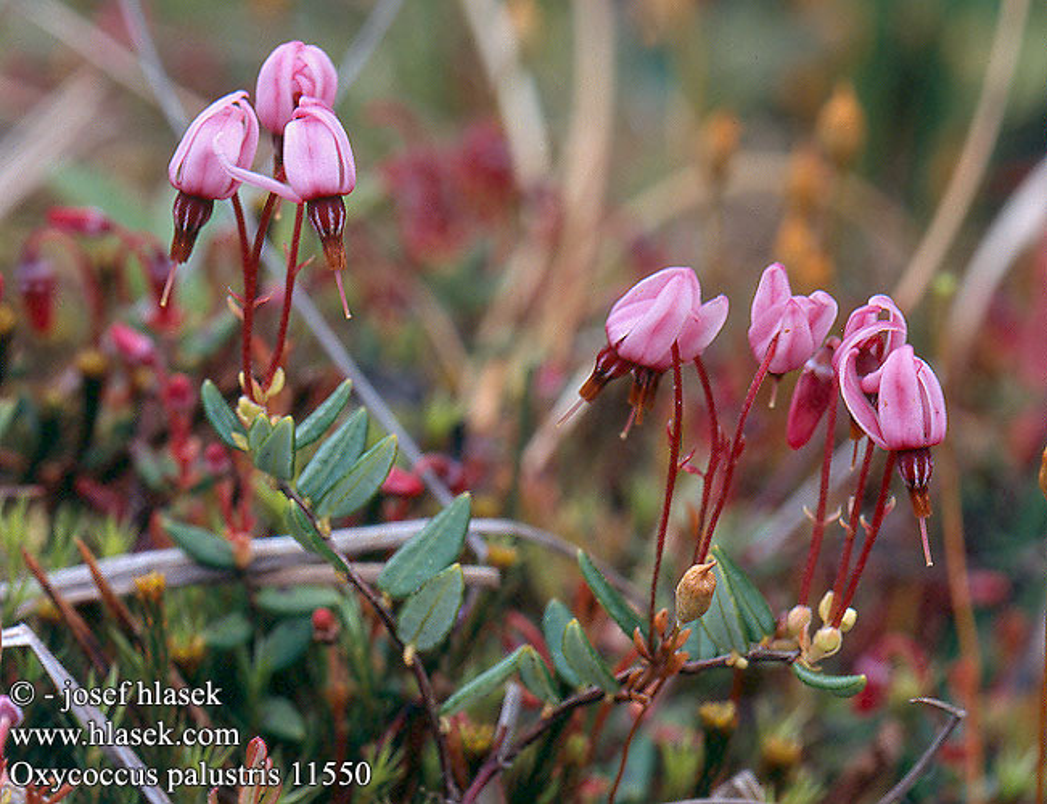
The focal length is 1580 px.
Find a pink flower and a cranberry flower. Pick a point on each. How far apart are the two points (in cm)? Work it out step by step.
Pink flower: pixel (665, 319), depth ≈ 11.1 cm
Cranberry flower: pixel (206, 168), depth ≈ 11.1 cm
Offset in the image plane ≈ 3.4 cm
Depth offset = 11.1 - 11.1 = 0.0 cm
Total distance = √(offset in the image plane² + depth offset²) = √(3.4² + 0.0²) = 3.4 cm
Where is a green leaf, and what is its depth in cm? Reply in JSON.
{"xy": [428, 550], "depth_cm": 12.2}
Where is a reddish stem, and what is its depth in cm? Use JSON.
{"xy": [669, 478], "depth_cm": 11.6}
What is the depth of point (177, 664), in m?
0.13
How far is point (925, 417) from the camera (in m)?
0.11
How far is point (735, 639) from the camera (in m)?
0.12
